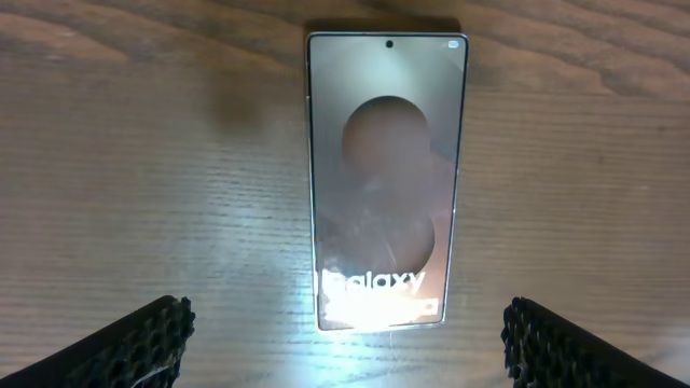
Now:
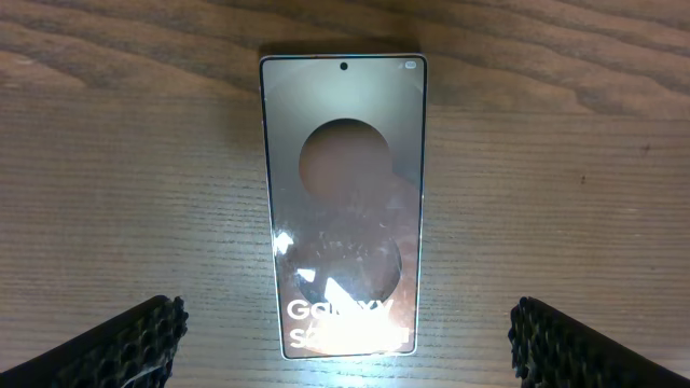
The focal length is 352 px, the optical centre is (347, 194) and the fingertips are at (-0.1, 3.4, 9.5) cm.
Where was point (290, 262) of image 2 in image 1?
[329, 237]
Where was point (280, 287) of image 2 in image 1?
[318, 261]
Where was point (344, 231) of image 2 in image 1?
[382, 206]
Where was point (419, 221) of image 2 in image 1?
[453, 197]
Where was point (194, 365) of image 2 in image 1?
[228, 340]
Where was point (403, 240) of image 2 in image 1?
[438, 215]
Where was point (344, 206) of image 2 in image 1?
[383, 181]
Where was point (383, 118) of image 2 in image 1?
[424, 95]
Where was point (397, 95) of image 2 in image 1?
[439, 73]
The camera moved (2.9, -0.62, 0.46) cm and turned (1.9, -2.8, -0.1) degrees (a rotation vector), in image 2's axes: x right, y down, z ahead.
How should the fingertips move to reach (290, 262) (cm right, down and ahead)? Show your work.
Same point in image 1: (329, 237)
Lens distortion: small
Corrected for the turn = (329, 237) rotated by (-1.9, 2.8, 0.1) degrees = (346, 249)
Disparity in x = 346 - 290 = 56 px
Pixels from centre = 346 - 347 = -1 px
Depth = (focal length * move right - pixels from centre * move ahead) / disparity = (352 * 2.9 - (-1) * 0.46) / 56 = (1020.8 - (-0.46)) / 56 = 1021.26 / 56 = 18.2 cm
Right of the camera = (x - centre x) * depth / focal length = (290 - 347) * 18.2 / 352 = -2.9 cm
Down from the camera = (y - centre y) * depth / focal length = (262 - 194) * 18.2 / 352 = 3.5 cm
From the fingertips = (right, down, depth) - fingertips = (-2.9, 3.5, 18.2) - (-0.1, 3.4, 9.5) = (-2.8, 0.1, 8.7) cm
Would the fingertips close on that exact spot? no
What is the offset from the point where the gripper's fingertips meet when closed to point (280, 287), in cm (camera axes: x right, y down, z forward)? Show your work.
Same point in image 1: (318, 261)
Lens distortion: small
Corrected for the turn = (318, 261) rotated by (-1.9, 2.8, 0.1) degrees = (335, 273)
Disparity in x = 335 - 280 = 55 px
Pixels from centre = 335 - 347 = -12 px
Depth = (focal length * move right - pixels from centre * move ahead) / disparity = (352 * 2.9 - (-12) * 0.46) / 55 = (1020.8 - (-5.52)) / 55 = 1026.32 / 55 = 18.7 cm
Right of the camera = (x - centre x) * depth / focal length = (280 - 347) * 18.7 / 352 = -3.6 cm
Down from the camera = (y - centre y) * depth / focal length = (287 - 194) * 18.7 / 352 = 4.9 cm
From the fingertips = (right, down, depth) - fingertips = (-3.6, 4.9, 18.7) - (-0.1, 3.4, 9.5) = (-3.5, 1.5, 9.2) cm
Would the fingertips close on that exact spot? no
